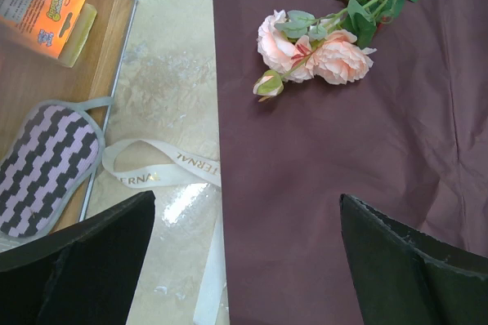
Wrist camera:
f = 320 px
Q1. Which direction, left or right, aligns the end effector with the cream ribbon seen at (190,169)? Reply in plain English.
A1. For alignment with the cream ribbon seen at (190,169), the direction of travel is left.

